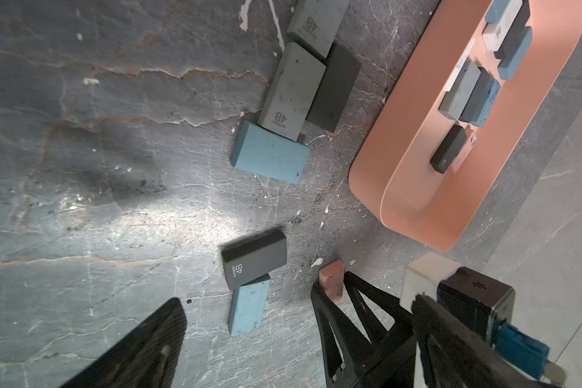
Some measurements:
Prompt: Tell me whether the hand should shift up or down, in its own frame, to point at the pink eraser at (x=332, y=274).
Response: In gripper coordinates, pointing straight at the pink eraser at (x=332, y=274) requires the gripper to move down.

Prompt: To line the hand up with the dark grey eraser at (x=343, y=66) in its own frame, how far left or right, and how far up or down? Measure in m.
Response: Go 0.026 meters to the right and 0.082 meters up.

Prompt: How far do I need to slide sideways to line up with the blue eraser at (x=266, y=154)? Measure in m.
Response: Maybe 0.019 meters to the left.

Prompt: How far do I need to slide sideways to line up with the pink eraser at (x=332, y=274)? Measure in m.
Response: Maybe 0.030 meters to the right.

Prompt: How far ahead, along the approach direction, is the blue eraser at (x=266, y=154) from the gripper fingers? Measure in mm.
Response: Still 64 millimeters.

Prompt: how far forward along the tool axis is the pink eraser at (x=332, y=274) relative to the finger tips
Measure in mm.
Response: The pink eraser at (x=332, y=274): 94 millimeters.

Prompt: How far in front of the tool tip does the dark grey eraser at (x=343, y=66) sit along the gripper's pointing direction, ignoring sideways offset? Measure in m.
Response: Something like 0.093 meters.

